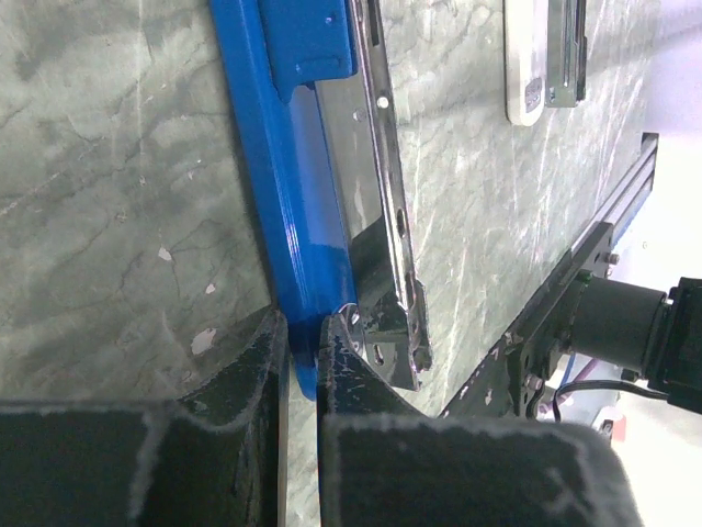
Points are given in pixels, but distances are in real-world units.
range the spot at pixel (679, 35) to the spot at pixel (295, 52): 550 millimeters
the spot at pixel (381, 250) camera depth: 130 millimeters
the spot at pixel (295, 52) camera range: 105 millimeters
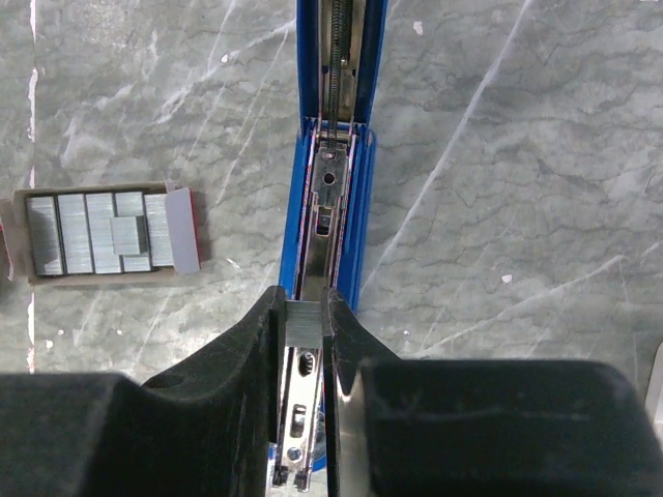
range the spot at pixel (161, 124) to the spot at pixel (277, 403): 133 millimeters
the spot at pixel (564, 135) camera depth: 181 millimeters
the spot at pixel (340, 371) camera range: 81 millimeters
